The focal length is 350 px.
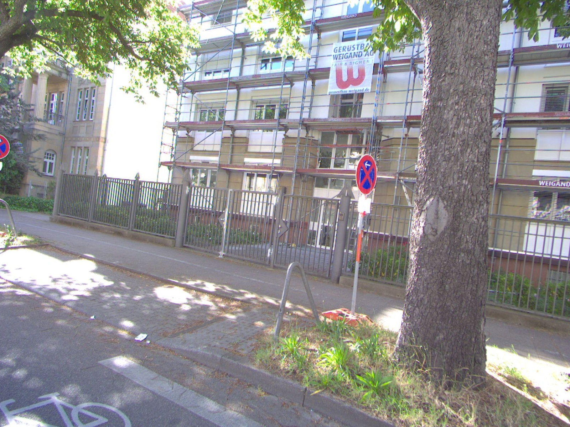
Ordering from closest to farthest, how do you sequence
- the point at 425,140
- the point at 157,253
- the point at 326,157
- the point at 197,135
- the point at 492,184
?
the point at 492,184
the point at 425,140
the point at 157,253
the point at 326,157
the point at 197,135

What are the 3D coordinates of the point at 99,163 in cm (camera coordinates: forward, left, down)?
(2417, 1243, -325)

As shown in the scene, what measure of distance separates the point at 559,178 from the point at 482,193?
35.1 feet

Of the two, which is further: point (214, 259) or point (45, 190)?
point (45, 190)

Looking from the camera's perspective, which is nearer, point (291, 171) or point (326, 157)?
point (291, 171)

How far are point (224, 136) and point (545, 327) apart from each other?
15556 mm

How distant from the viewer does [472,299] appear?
122 inches

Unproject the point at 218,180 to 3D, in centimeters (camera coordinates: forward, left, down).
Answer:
(1833, 340, -160)

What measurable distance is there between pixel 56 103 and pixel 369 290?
2892 centimetres

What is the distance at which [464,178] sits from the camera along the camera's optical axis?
10.3 ft

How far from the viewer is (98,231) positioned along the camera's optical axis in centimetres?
1328

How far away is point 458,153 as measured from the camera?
315cm

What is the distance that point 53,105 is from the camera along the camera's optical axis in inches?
1163

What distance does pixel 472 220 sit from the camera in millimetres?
3110

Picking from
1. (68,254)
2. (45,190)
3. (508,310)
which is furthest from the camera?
(45,190)

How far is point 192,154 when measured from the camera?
1941cm

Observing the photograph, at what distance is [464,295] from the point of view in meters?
3.10

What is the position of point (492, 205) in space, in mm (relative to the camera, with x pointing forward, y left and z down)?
(3209, -1923, -71)

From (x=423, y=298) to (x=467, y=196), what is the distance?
4.74 m

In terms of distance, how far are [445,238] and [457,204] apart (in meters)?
0.31

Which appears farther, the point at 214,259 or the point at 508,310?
the point at 214,259

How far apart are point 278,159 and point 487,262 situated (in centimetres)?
1385

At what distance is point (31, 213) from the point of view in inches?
763
